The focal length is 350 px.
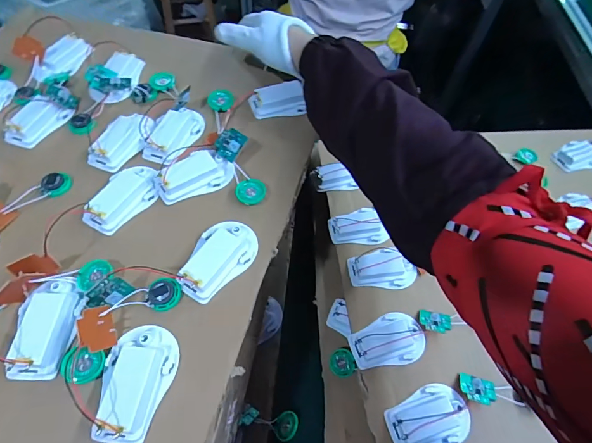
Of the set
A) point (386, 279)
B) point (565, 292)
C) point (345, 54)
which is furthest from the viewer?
point (386, 279)

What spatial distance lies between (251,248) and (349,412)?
0.647 ft

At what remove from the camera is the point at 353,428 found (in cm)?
35.4

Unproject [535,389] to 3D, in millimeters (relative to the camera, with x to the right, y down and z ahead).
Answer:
(130, 92, 193)

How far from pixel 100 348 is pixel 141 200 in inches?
5.49

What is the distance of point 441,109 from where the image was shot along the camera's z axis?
1.461 metres

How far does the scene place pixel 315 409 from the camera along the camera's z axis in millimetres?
382

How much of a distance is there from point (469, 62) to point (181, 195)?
1280mm

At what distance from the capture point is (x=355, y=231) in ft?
1.455

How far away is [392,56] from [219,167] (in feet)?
2.632

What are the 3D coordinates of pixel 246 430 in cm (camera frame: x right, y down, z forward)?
(-4.8, 20.6, 34.9)

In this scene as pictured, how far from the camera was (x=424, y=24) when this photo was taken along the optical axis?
166.9 cm

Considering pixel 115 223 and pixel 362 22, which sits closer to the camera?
pixel 115 223

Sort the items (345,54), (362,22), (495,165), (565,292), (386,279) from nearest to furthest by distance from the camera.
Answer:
(565,292), (495,165), (345,54), (386,279), (362,22)

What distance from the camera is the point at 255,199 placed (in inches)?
13.73

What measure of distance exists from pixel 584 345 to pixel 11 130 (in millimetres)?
513

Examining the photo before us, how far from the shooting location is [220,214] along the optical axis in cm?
35.4

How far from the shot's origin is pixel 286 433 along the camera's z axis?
1.222 feet

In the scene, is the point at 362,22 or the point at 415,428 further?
the point at 362,22

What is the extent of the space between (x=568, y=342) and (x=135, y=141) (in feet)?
1.296

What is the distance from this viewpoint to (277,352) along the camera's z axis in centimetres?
41.3

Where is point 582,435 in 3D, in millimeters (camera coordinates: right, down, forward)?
(140, 104, 173)

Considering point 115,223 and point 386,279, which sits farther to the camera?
point 386,279
